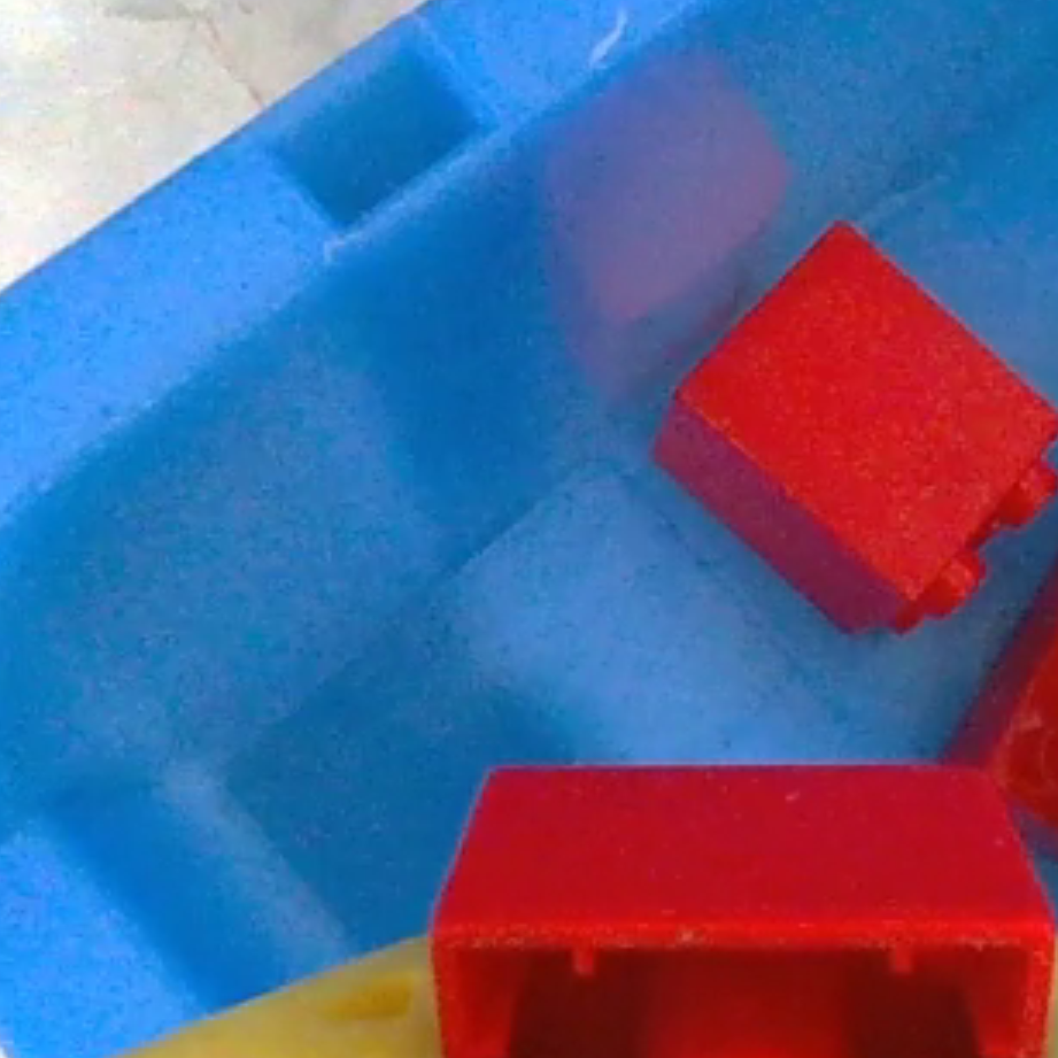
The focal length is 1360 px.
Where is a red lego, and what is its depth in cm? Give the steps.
Position in the image: (739, 959)
Opposite edges: (442, 1044), (1042, 1044)
Apparent size = 1042 - 442 = 600 px
Real size: about 2.9 cm
Distance from the camera = focal length * real size / apparent size = 1360 * 2.9 / 600 = 6.6 cm
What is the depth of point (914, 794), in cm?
7.4
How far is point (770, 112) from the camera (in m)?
0.12
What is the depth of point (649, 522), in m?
0.19
